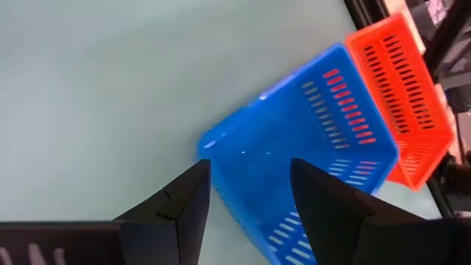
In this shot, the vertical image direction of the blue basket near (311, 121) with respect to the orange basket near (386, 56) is down.
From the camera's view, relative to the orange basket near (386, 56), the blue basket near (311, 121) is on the left.
